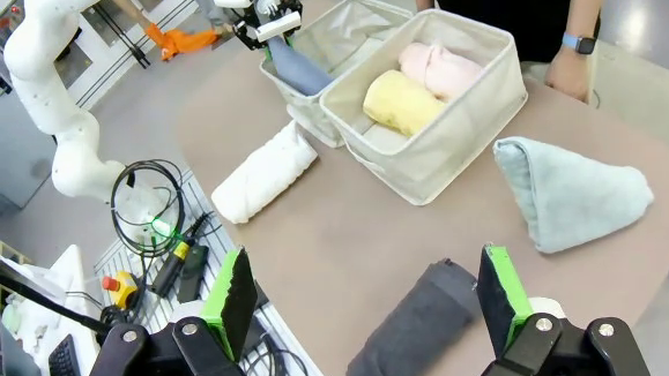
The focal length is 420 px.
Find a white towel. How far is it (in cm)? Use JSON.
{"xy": [275, 165], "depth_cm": 75.0}
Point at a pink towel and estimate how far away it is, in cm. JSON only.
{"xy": [445, 73], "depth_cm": 70.3}
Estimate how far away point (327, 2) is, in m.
1.189
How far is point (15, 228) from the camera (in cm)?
318.4
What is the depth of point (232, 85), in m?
1.106
